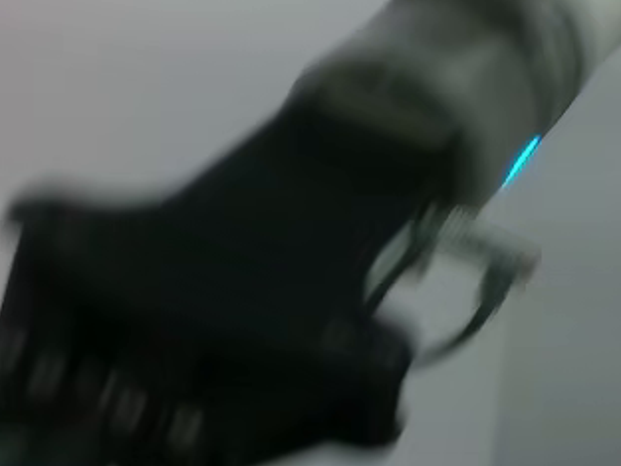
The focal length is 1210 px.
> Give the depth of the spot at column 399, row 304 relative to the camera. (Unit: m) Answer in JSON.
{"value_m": 0.82}
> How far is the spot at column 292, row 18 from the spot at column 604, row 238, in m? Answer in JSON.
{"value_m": 0.57}
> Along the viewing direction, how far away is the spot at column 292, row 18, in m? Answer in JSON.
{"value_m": 0.82}
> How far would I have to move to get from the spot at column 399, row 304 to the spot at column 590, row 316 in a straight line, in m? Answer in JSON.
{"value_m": 0.51}
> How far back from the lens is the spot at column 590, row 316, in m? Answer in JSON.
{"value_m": 1.27}
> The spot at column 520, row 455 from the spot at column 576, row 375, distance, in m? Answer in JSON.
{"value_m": 0.10}
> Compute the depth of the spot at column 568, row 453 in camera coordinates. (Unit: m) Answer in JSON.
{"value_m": 1.27}
